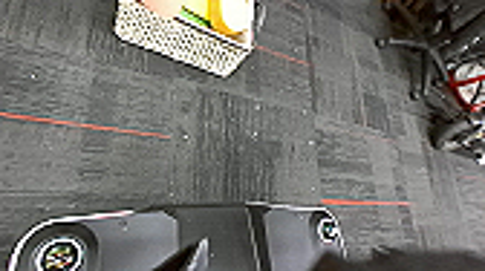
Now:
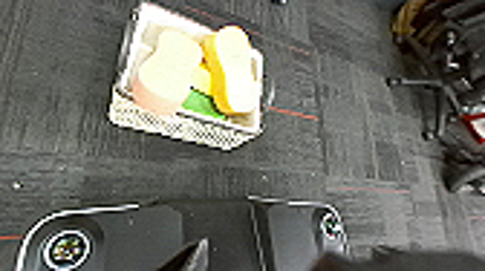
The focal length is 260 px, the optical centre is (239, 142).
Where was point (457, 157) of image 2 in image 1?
[443, 116]
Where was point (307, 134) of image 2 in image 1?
[298, 76]
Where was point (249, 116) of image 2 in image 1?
[241, 36]
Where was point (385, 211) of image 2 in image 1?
[372, 154]
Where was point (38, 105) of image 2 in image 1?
[52, 13]
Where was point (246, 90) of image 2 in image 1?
[239, 12]
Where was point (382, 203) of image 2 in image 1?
[369, 146]
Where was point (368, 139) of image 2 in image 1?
[356, 89]
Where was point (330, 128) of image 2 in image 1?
[319, 74]
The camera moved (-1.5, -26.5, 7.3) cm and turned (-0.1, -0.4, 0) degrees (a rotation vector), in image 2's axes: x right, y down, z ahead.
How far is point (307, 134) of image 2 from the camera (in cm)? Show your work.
In image 1: (298, 76)
Lens distortion: small
Without the rotation = (298, 76) rotated by (0.1, 0.4, 0) degrees = (300, 75)
Parallax in y = 75 − 134 = -59 px
Pixels from centre = 75 − 142 = -67 px
Depth = (focal length × move down − pixels from centre × move ahead) / parallax = (260 × (-26.5) − (-67) × 7.3) / (-59) = (-6890 − (-489.1)) / (-59) = -6400.9 / (-59) = 108.5 cm
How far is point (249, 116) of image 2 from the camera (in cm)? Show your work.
In image 1: (241, 36)
Lens distortion: small
Without the rotation = (241, 36) rotated by (0.1, 0.4, 0) degrees = (243, 35)
Parallax in y = 35 − 116 = -81 px
Pixels from centre = 35 − 142 = -107 px
Depth = (focal length × move down − pixels from centre × move ahead) / parallax = (260 × (-26.5) − (-107) × 7.3) / (-81) = (-6890 − (-781.1)) / (-81) = -6108.9 / (-81) = 75.4 cm
